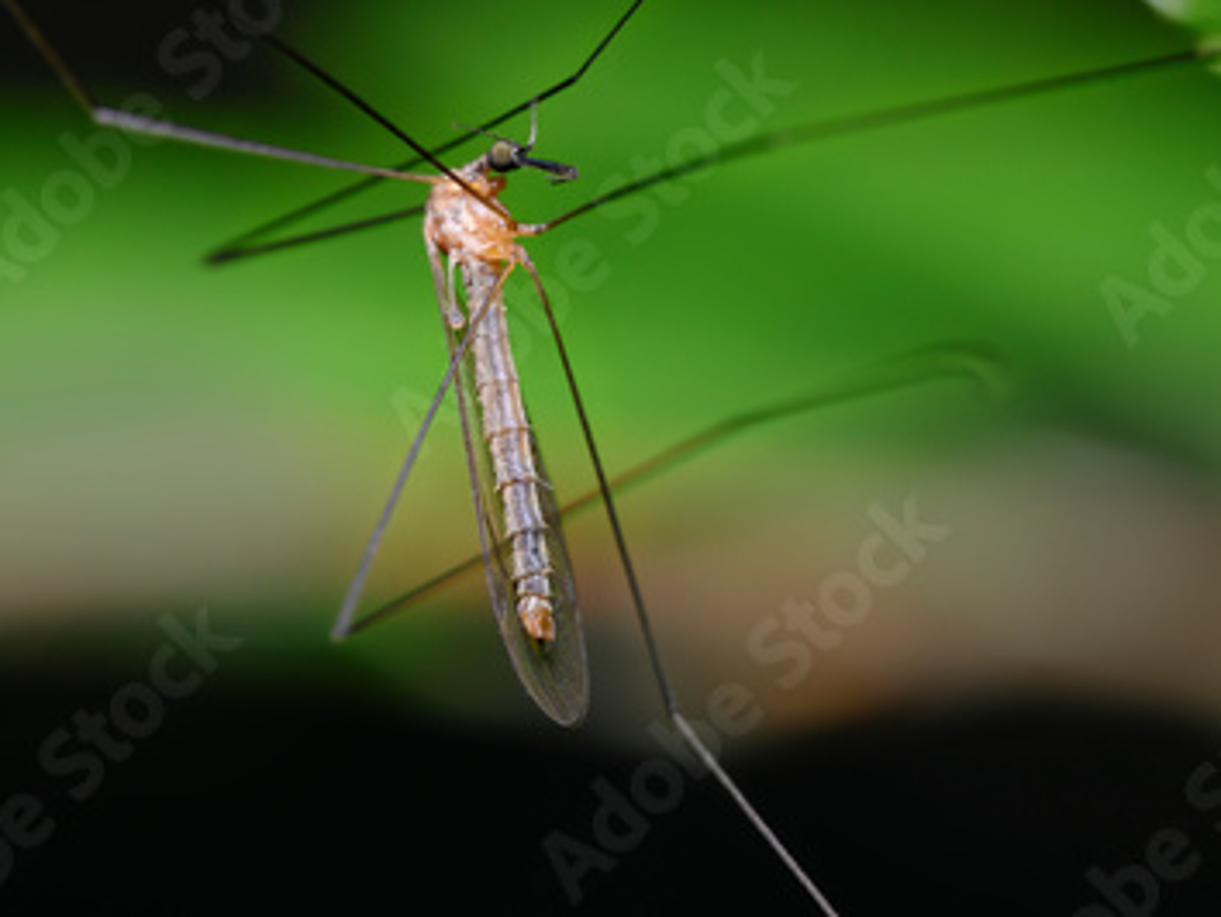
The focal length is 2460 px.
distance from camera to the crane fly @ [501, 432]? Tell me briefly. Approximately 7.5 cm.
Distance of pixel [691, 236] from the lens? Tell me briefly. 9.0 cm or so.
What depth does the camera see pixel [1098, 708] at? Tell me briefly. Somewhere near 8.7 cm.
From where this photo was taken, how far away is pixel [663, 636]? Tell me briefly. Around 8.8 cm.
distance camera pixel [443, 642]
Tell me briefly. About 8.7 cm from the camera.
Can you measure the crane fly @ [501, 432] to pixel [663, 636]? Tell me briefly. Around 1.6 cm, point to point.
